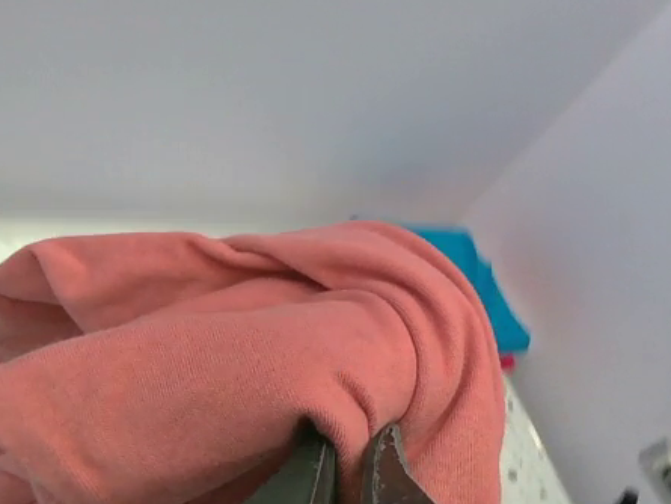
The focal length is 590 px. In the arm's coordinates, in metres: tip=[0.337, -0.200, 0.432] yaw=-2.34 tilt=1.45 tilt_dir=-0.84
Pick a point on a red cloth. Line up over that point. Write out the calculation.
Red cloth: pixel (144, 373)
Where the gripper would land: (354, 430)
Error right in the picture ≈ -0.053 m
Error up in the picture ≈ -0.003 m
Picture right, in the arm's axes = (cos(yaw), sin(yaw)) = (cos(-2.34), sin(-2.34)) = (-0.696, -0.718)
Picture up, in the arm's axes = (-sin(yaw), cos(yaw)) = (0.718, -0.696)
Move = error right × picture right + error up × picture up = -0.053 × (-0.696, -0.718) + (-0.003) × (0.718, -0.696) = (0.035, 0.040) m
Target = tip + move = (0.337, -0.200) + (0.035, 0.040) = (0.372, -0.160) m
Distance to move = √(0.035² + 0.040²) = 0.053 m
Lined up before moving (within 0.02 m)? 0.053 ≥ 0.02, so no
